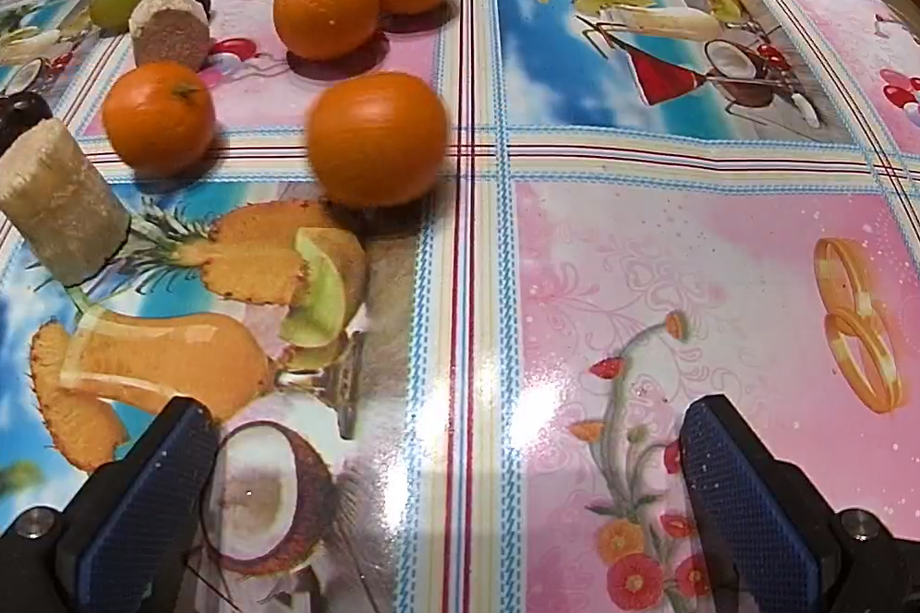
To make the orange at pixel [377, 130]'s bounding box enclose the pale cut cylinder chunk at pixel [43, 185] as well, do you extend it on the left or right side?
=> Left.
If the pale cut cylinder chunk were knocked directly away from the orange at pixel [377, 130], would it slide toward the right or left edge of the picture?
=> Left.
